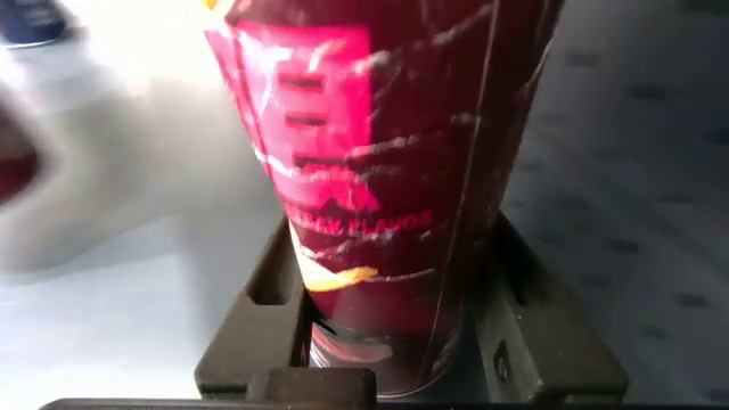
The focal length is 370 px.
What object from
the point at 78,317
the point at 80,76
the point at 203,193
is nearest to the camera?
the point at 78,317

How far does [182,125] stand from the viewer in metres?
0.234

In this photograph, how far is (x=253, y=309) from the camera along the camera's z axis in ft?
0.267

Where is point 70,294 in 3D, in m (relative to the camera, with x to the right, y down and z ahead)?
(-0.120, 0.037, 0.152)

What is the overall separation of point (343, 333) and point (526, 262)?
48mm

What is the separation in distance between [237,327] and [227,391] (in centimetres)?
1.3

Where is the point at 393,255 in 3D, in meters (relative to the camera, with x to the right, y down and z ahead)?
(0.005, 0.010, 0.070)

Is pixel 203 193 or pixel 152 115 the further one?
pixel 152 115

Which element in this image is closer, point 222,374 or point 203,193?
point 222,374

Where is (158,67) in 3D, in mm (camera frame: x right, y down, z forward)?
(-160, -106, 288)

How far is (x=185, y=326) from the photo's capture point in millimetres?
144

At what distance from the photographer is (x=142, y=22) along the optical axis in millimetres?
349

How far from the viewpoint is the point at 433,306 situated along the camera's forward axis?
3.41 inches

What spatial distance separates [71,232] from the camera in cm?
17.4

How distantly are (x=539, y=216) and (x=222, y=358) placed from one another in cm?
13.3

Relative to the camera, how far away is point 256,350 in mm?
73

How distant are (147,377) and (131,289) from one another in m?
0.039

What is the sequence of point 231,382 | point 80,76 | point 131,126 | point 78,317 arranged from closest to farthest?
point 231,382 < point 78,317 < point 131,126 < point 80,76

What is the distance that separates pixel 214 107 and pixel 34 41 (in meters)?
0.215

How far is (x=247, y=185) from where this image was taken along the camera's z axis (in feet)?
0.643

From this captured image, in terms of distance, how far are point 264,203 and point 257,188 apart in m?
0.012

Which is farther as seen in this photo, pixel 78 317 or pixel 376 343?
pixel 78 317

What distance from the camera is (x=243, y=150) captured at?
217 mm
